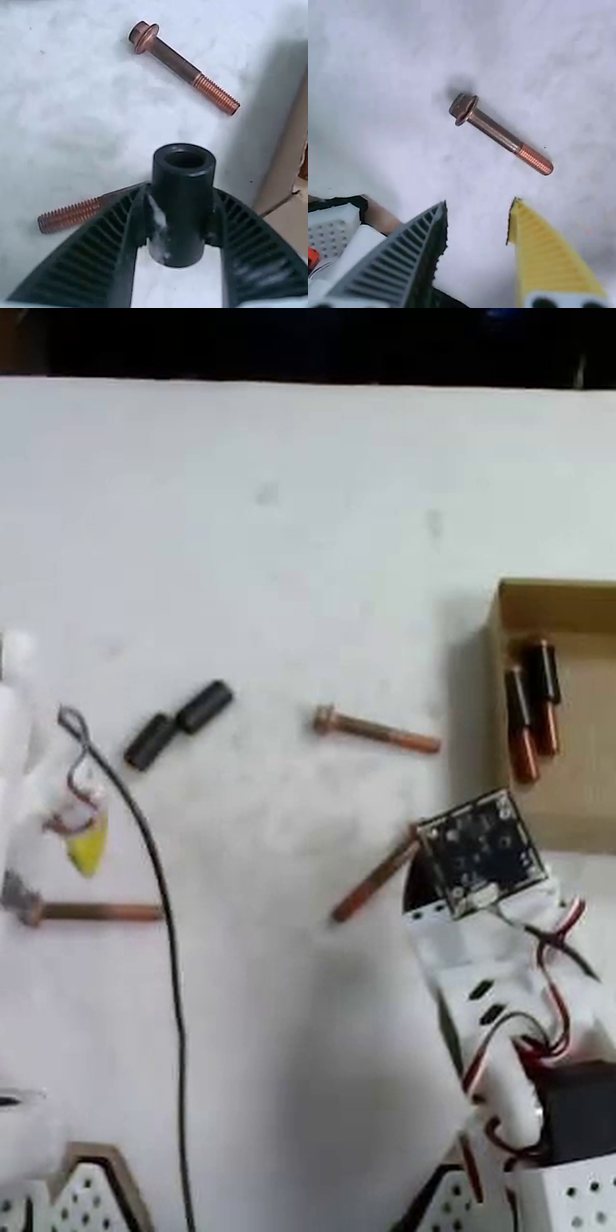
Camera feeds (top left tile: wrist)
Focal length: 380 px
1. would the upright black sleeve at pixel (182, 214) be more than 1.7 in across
nope
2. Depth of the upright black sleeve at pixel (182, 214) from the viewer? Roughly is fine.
Maybe 12 cm.
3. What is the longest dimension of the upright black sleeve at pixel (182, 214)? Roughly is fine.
Roughly 4 cm at its longest.
